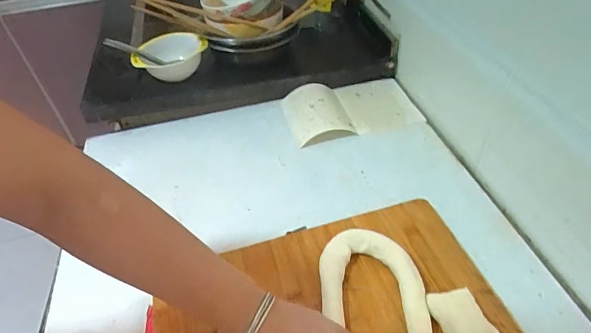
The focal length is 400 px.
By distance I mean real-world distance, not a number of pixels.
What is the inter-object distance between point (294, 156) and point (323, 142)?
0.178ft

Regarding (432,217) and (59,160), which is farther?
(432,217)

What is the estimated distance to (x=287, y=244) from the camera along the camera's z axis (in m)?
0.50

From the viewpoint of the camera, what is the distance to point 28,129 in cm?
30.2

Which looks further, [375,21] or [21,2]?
[21,2]

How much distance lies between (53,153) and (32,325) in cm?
62.4

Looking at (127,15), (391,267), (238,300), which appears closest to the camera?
(238,300)

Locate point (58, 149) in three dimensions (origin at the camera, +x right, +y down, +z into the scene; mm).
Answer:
(-188, -13, 316)

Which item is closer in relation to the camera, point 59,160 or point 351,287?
point 59,160

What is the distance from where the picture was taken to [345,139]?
26.41 inches

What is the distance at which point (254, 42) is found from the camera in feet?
2.31

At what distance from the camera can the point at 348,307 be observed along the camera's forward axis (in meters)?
0.44

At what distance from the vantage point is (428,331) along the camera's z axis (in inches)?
15.76

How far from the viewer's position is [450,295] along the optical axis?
16.06 inches

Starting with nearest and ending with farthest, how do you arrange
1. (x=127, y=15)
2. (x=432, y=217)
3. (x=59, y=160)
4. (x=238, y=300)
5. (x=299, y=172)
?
(x=59, y=160) < (x=238, y=300) < (x=432, y=217) < (x=299, y=172) < (x=127, y=15)

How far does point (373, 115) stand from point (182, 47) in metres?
0.38

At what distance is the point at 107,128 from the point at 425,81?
24.11 inches

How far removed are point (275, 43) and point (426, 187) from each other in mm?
370

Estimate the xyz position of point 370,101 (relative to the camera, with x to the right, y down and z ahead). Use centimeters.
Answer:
(14.3, -12.4, 75.7)

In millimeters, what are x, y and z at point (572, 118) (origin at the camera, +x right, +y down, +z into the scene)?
(522, -91, 744)

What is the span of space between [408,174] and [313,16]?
43.5 centimetres

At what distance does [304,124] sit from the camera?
0.68 m

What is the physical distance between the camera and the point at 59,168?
31.7 centimetres
